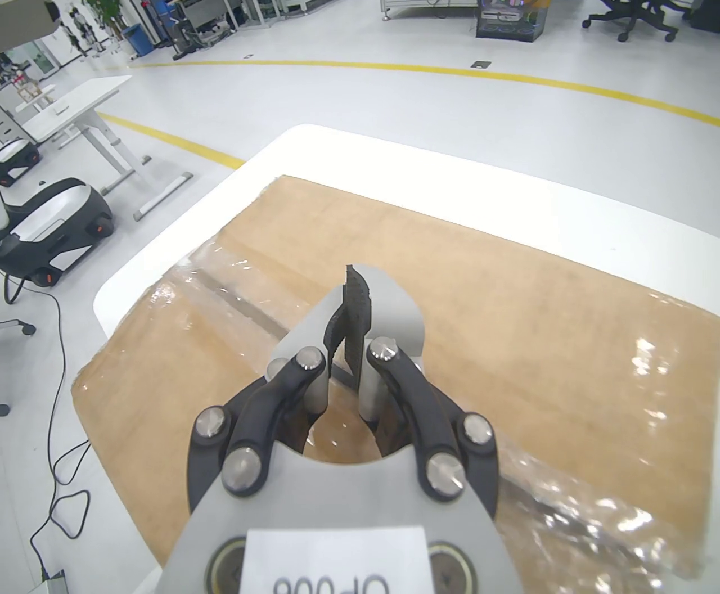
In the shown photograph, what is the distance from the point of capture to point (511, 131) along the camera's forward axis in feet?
4.534

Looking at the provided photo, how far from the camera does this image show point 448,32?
219.3 centimetres

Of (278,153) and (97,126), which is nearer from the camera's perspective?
(278,153)

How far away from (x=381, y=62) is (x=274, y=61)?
132.3cm

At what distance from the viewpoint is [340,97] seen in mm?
1974

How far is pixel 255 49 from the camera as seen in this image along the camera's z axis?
3.113 metres

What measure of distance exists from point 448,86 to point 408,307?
222.0cm

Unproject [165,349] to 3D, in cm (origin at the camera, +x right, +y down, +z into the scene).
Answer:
(-12.0, 3.8, 17.2)

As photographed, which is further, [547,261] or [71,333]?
[71,333]

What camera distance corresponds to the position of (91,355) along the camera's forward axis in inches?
47.62

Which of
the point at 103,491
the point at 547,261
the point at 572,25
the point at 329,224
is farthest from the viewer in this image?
the point at 572,25

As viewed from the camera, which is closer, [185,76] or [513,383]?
[513,383]

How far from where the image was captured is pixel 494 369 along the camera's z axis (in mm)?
123

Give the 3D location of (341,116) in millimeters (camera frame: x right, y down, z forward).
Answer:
(-68, -1190, 1819)

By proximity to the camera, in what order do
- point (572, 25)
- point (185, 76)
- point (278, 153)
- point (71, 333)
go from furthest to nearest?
point (185, 76) > point (572, 25) > point (71, 333) > point (278, 153)

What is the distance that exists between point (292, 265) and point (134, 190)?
2414mm

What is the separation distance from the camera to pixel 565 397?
11.0cm

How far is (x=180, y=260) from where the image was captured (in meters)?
0.209

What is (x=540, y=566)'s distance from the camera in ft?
0.270

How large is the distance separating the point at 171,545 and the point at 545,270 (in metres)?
0.234

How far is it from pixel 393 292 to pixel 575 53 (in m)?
2.731

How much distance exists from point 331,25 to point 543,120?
2961 mm

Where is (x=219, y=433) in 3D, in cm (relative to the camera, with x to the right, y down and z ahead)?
(-3.4, 3.7, 6.8)
